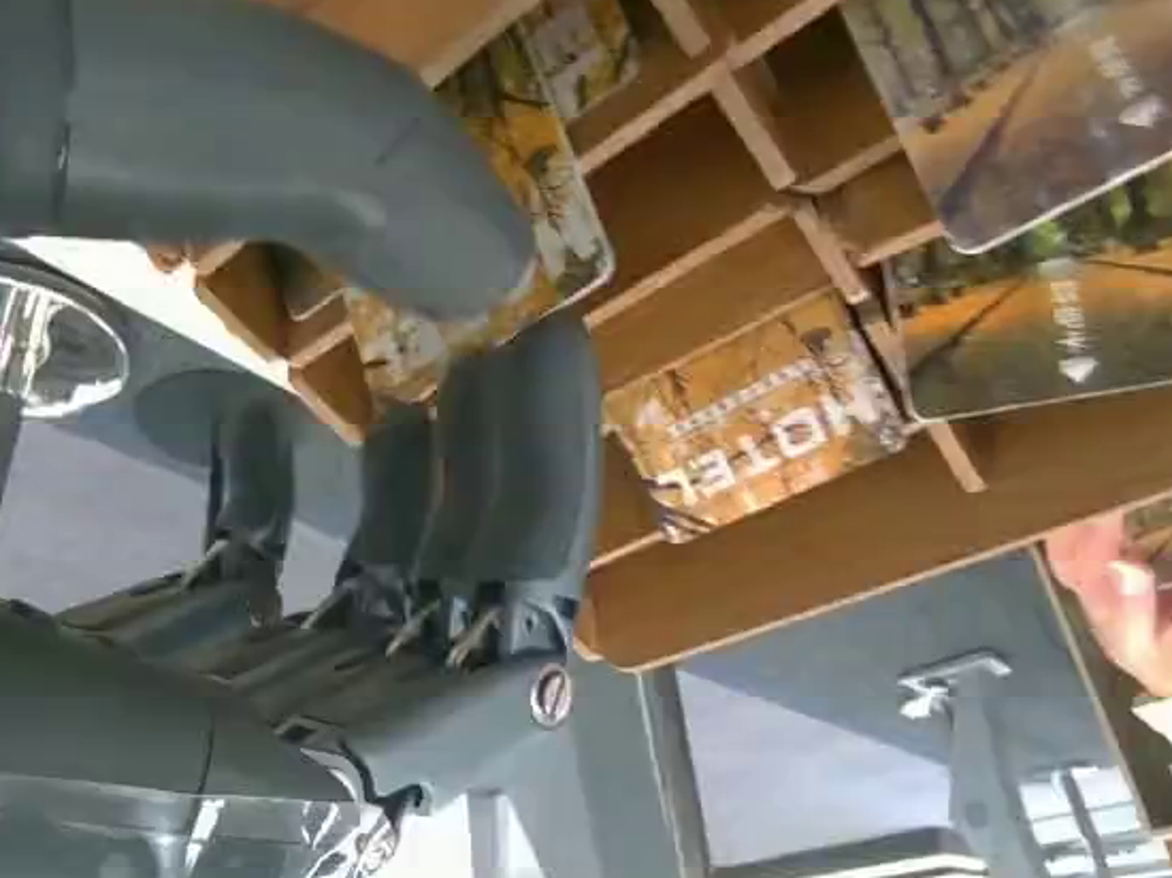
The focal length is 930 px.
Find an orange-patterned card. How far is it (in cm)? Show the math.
Pixel: (766, 416)
Edge pixels: (642, 472), (877, 365)
Size in the image = √((877 - 642)² + (472 - 365)²) = 258 px
Real size ≈ 5.4 cm
Distance from the camera = focal length · real size / size in the image = 930 · 5.4 / 258 = 19.5 cm
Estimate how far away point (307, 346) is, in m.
0.19
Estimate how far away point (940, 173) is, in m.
0.15
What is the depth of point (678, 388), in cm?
20.5
